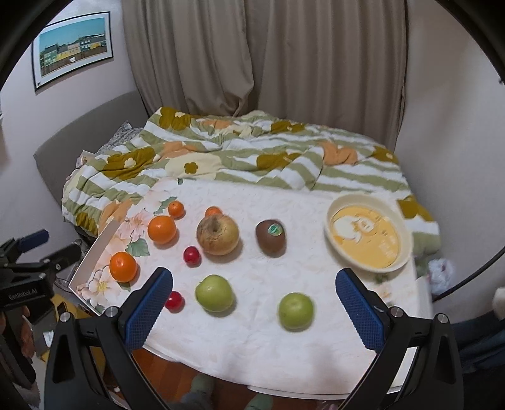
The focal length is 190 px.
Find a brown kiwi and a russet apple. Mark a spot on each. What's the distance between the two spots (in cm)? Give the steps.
Brown kiwi: pixel (270, 237), depth ≈ 31.9 cm
Russet apple: pixel (217, 235), depth ≈ 30.6 cm
Difference across the image ≈ 8.7 cm
Depth difference = 31.9 - 30.6 = 1.3 cm
Total distance = √(difference across the image² + depth difference²) = √(8.7² + 1.3²) = 8.8 cm
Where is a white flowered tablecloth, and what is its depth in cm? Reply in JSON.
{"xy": [262, 334], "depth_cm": 24.2}
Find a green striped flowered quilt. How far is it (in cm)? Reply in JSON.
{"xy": [252, 148], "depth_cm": 92.8}
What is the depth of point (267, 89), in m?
1.209
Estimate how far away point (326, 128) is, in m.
1.181
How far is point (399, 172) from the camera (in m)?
0.783
